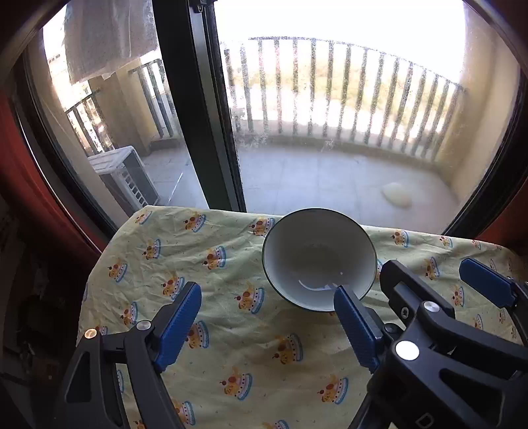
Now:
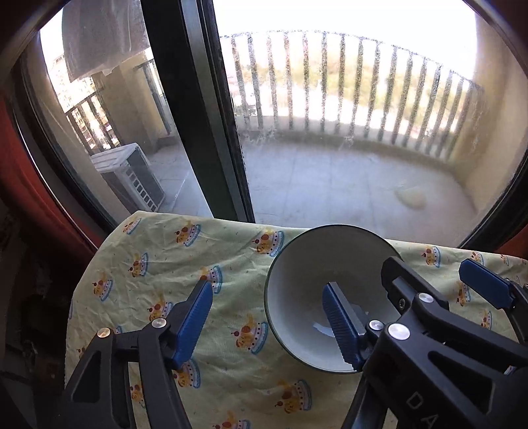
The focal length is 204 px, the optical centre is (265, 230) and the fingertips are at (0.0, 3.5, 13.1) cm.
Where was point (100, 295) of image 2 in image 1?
[115, 277]
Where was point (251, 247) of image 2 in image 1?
[248, 231]
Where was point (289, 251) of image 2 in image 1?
[278, 230]
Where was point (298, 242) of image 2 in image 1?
[284, 222]
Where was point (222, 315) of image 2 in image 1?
[227, 283]
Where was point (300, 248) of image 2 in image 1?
[286, 226]
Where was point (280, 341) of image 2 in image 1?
[280, 297]
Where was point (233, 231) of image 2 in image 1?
[233, 219]
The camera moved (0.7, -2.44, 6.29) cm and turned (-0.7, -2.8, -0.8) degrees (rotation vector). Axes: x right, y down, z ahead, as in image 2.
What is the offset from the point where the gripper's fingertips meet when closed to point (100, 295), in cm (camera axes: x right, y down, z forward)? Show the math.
Same point in image 1: (115, 277)
Lens distortion: too large to triangulate
Depth ≈ 21.7 cm
Right of the camera ≈ -24.8 cm
Down from the camera ≈ 9.6 cm
From the fingertips = (right, down, depth) − fingertips = (-24.8, 9.6, 21.7) − (0.0, 3.5, 13.1) = (-24.8, 6.1, 8.6) cm
Between the fingers? no
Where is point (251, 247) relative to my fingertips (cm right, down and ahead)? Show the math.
Same point in image 1: (248, 231)
Lens distortion: small
Without the rotation = (248, 231) rotated by (0.7, 2.8, 0.8) degrees = (258, 228)
Parallax in y = 228 − 247 = -19 px
Pixels from centre = 228 − 230 = -2 px
Depth = (focal length × move down − pixels from centre × move ahead) / parallax = (204 × (-2.44) − (-2) × 6.29) / (-19) = (-497.76 − (-12.58)) / (-19) = -485.18 / (-19) = 25.5 cm
Right of the camera = (x − centre x) × depth / focal length = (251 − 265) × 25.5 / 204 = -1.8 cm
Down from the camera = (y − centre y) × depth / focal length = (247 − 230) × 25.5 / 204 = 2.1 cm
From the fingertips = (right, down, depth) − fingertips = (-1.8, 2.1, 25.5) − (0.0, 3.5, 13.1) = (-1.8, -1.4, 12.4) cm
Between the fingers? no
